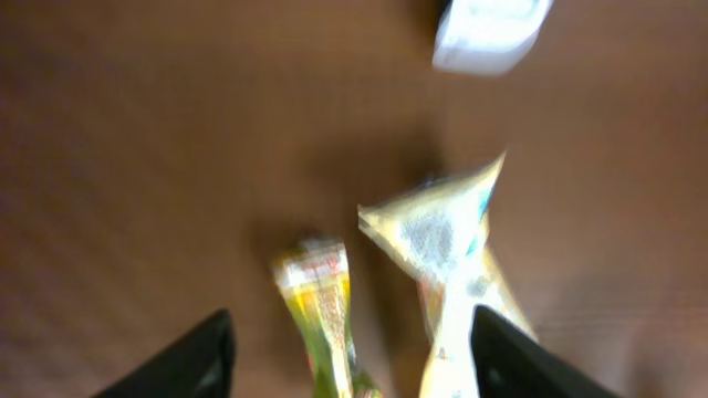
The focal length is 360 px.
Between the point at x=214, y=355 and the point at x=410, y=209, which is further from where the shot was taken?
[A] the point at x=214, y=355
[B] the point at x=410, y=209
B
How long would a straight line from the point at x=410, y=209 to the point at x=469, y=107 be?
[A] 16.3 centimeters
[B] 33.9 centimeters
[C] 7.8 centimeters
A
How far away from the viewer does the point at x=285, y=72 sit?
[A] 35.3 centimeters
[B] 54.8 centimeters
A
